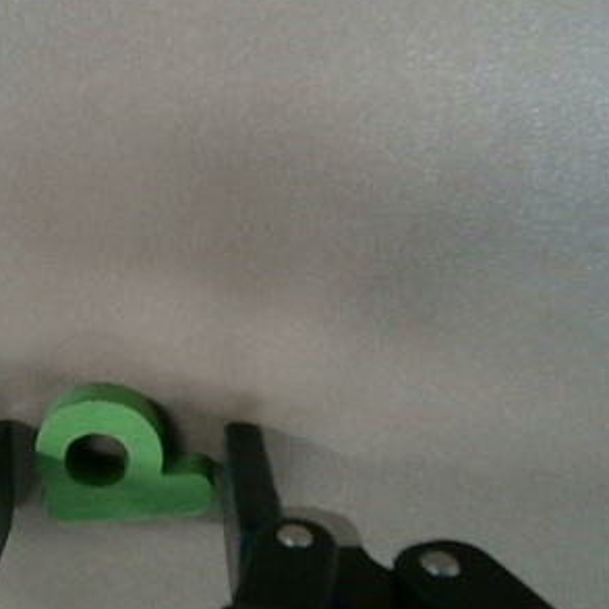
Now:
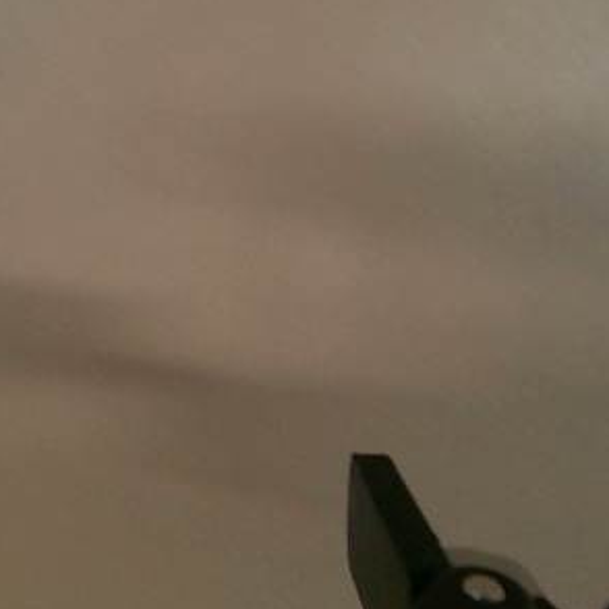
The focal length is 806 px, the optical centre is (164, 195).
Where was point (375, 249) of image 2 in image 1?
[37, 299]
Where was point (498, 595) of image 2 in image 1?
on the gripper
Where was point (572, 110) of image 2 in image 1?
[342, 108]
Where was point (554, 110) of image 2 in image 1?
[313, 106]
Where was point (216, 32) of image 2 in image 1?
out of view
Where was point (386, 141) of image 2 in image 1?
[54, 135]
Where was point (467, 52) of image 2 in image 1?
[181, 5]
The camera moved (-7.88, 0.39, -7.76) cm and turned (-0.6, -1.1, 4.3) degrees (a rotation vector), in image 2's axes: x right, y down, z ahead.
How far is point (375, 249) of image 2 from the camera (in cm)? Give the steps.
Same point in image 1: (37, 299)
Lens distortion: small
With the camera's turn undone = (37, 299) rotated by (0.6, 1.1, -4.3) degrees = (61, 299)
Parallax in x = 61 − 375 = -314 px
Pixels from centre = 61 − 164 = -103 px
Depth = (focal length × move right − pixels from centre × move ahead) / parallax = (806 × (-7.88) − (-103) × (-7.76)) / (-314) = (-6351.28 − 799.28) / (-314) = -7150.56 / (-314) = 22.8 cm
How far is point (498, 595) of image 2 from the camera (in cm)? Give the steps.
Same point in image 1: it moves with the camera, so can't triangulate
Depth ≈ 10.2 cm
